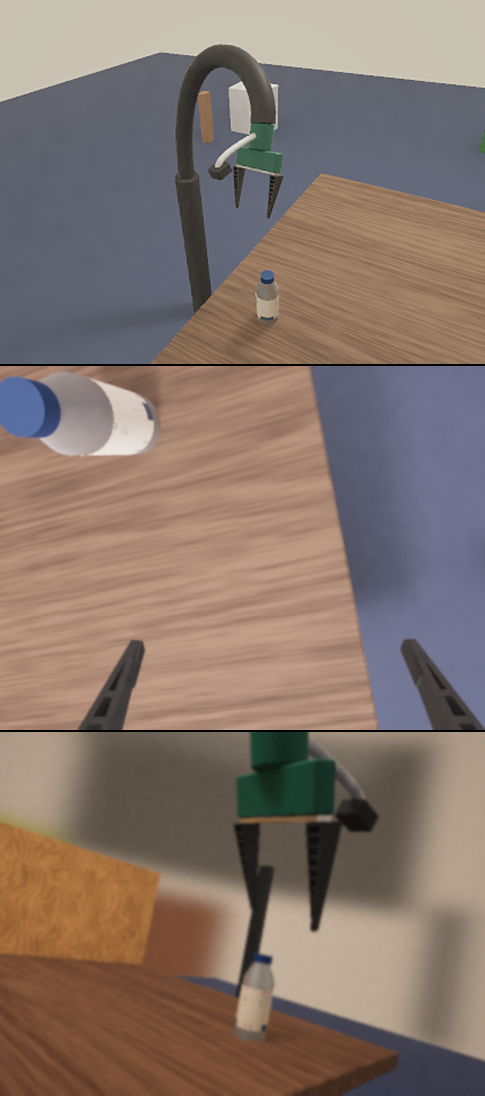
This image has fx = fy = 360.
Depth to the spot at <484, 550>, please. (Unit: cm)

around 93 cm

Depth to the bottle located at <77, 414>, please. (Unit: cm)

around 21 cm

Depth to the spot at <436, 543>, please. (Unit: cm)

around 94 cm

